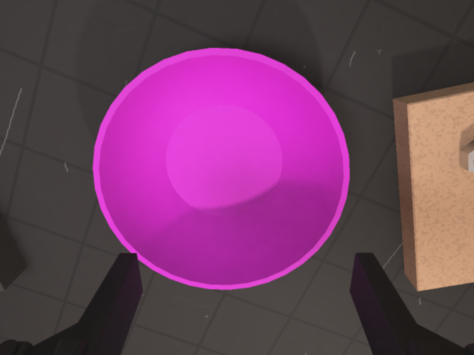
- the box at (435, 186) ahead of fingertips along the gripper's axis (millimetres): 79
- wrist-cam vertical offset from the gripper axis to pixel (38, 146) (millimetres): 10 up
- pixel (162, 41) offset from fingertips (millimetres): 45 to the left, 68 up, 106 forward
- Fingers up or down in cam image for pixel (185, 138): up
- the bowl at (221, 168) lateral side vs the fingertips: left
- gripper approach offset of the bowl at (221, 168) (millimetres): 95
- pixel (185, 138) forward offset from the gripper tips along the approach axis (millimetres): 97
